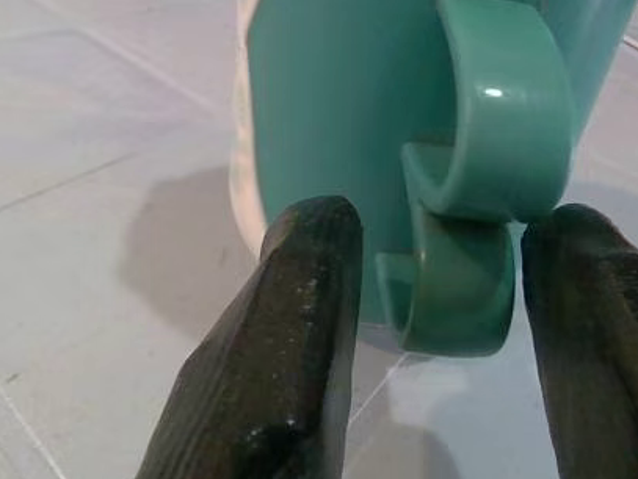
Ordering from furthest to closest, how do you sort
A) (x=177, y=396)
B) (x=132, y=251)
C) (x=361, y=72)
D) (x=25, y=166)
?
(x=25, y=166)
(x=132, y=251)
(x=361, y=72)
(x=177, y=396)

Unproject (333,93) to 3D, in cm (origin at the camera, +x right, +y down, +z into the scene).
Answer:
(0.3, -2.7, 11.5)

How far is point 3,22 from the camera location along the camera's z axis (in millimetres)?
283

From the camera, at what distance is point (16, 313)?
0.487 ft

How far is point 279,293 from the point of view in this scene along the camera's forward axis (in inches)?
2.83

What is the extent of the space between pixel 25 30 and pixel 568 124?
10.42 inches

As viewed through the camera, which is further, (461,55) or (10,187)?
(10,187)

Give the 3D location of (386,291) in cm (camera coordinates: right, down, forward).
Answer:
(1.1, 0.9, 10.7)

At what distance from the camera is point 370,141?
11.3cm

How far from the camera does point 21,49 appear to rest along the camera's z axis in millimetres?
263

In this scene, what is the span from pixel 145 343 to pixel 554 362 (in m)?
0.09

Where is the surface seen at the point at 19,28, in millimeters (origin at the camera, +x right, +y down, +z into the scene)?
(-130, -92, 281)

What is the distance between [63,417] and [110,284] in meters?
0.04

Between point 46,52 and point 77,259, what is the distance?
13.7 centimetres

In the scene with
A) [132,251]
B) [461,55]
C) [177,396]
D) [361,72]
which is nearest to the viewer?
[177,396]

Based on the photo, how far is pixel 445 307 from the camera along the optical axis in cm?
9.3

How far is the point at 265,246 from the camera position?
0.312 ft

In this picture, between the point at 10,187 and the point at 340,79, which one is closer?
the point at 340,79

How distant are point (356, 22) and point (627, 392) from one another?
0.239 feet

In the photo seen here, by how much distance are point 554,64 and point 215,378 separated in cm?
6.2

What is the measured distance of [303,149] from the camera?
0.416 feet

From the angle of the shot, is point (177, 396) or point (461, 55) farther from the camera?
point (461, 55)

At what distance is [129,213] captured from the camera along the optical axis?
0.18m
